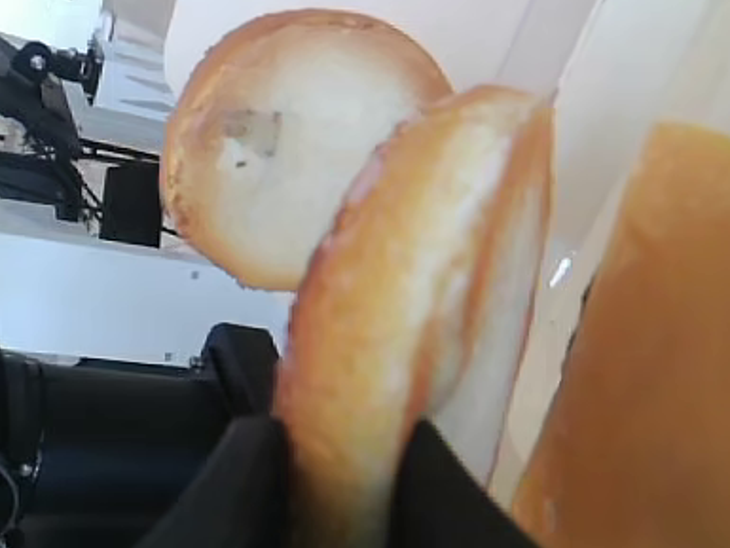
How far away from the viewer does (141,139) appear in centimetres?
136.2

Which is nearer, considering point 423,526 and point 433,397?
point 423,526

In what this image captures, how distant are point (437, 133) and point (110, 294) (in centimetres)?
89.5

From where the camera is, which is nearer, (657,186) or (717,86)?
(657,186)

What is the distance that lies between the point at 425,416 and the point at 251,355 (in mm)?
358

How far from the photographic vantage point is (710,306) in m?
0.155

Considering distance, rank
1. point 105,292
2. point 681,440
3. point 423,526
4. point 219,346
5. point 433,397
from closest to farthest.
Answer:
point 423,526, point 433,397, point 681,440, point 219,346, point 105,292

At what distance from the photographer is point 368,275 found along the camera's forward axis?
0.363 feet

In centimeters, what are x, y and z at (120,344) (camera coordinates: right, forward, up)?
(-26.3, 98.8, -7.6)

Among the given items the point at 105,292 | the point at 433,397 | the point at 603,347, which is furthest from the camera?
the point at 105,292

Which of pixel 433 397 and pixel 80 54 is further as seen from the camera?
pixel 80 54

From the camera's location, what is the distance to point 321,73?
274mm

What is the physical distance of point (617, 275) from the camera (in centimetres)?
17.6

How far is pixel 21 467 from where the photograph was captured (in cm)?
38.8

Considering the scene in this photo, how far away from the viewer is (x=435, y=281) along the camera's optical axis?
11.0cm

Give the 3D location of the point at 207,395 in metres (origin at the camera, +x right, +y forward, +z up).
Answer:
(-0.078, 0.457, -0.061)

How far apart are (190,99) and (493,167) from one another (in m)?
0.168

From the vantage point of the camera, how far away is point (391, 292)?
0.109 m

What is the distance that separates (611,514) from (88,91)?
116.3cm

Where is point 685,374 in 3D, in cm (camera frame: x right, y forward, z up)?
(5.3, 15.6, -1.7)

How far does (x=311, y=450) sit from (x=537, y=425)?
167 mm

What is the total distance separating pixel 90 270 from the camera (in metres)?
0.950

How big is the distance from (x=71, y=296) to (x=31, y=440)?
577 mm
